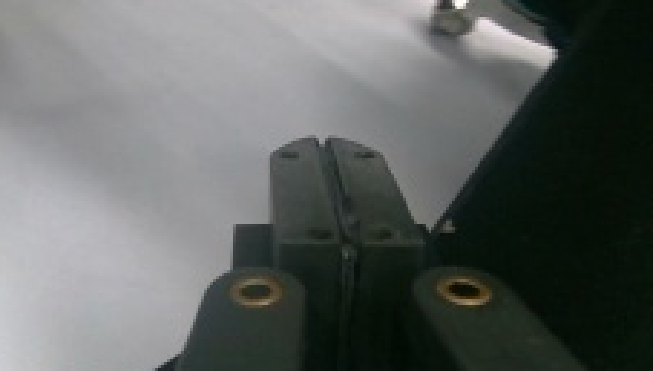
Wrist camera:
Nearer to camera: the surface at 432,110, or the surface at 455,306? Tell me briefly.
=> The surface at 455,306 is closer to the camera.
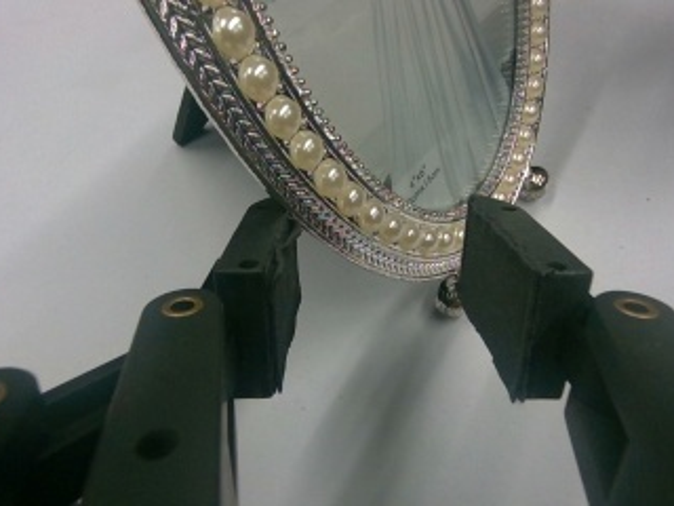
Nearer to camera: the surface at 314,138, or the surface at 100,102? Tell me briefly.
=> The surface at 314,138 is closer to the camera.
